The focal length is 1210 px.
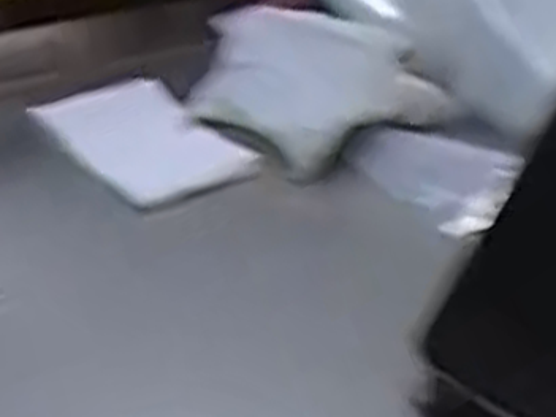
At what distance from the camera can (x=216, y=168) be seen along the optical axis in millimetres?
582

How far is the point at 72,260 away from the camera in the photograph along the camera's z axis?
21.58 inches

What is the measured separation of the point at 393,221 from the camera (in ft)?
1.89

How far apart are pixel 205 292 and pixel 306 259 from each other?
0.165ft

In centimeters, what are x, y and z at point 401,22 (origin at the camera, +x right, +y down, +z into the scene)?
(6.6, -9.9, 65.2)

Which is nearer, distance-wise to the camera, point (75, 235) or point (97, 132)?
point (75, 235)

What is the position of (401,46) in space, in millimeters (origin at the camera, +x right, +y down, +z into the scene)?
(65, -86, 649)

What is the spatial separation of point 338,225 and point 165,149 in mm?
92

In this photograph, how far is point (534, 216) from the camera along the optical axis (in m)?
0.47

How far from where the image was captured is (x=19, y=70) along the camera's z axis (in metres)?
0.64

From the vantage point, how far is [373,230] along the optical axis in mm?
575

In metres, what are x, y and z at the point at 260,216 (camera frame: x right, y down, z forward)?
(-0.008, 0.004, 0.575)

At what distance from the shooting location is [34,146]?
59.8 centimetres

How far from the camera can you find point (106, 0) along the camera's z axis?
650mm

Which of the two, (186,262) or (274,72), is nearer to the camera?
(186,262)

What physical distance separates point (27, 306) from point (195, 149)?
0.377 ft

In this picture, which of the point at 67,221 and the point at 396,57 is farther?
the point at 396,57

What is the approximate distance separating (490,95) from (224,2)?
15.7cm

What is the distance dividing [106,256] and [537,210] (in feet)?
0.64

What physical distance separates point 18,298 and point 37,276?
0.01 m

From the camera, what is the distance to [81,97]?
624 mm
